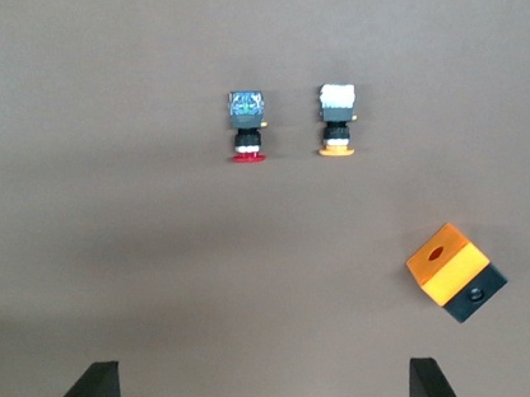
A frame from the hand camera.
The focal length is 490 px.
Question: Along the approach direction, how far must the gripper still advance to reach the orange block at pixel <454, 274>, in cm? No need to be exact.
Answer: 35 cm from the fingertips.

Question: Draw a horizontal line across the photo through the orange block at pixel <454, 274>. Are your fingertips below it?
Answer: Yes.

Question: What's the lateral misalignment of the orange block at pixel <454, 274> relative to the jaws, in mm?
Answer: Something like 181 mm to the right.

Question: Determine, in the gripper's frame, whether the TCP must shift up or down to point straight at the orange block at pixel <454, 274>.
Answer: Go down.

